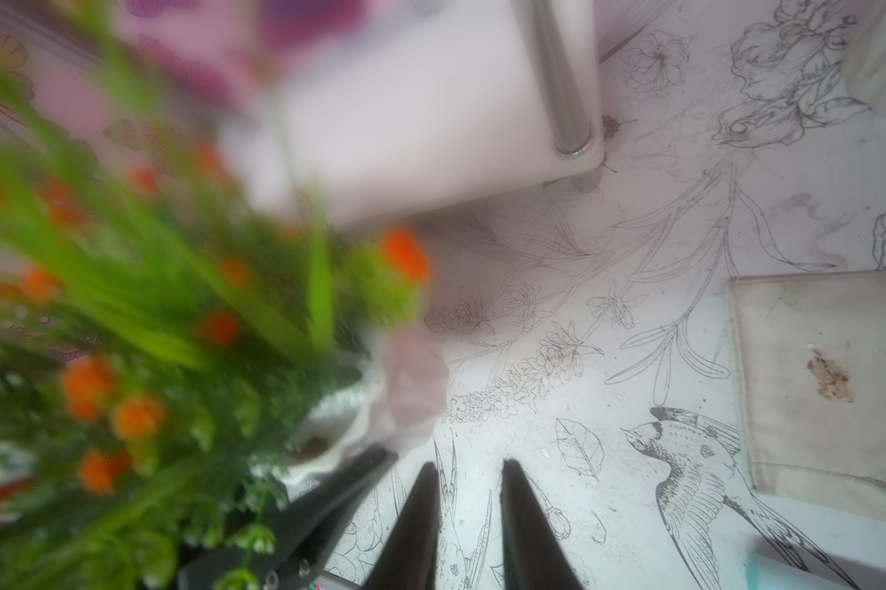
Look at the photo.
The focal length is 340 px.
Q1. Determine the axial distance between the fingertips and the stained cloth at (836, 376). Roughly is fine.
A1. Roughly 0.10 m.

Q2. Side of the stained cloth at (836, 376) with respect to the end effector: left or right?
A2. Right.

